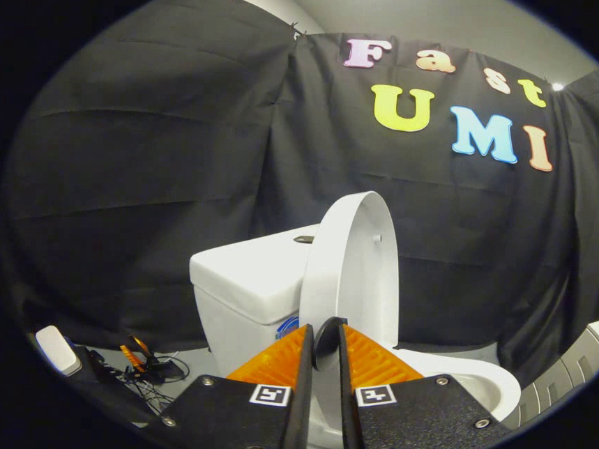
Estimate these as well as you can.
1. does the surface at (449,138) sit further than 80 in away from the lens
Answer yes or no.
No
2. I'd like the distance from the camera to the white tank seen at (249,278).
7.2 in
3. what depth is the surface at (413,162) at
35.4 in
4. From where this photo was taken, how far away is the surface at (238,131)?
35.7 in
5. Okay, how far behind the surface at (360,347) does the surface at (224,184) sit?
31.4 in
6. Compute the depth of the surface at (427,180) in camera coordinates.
34.8 in
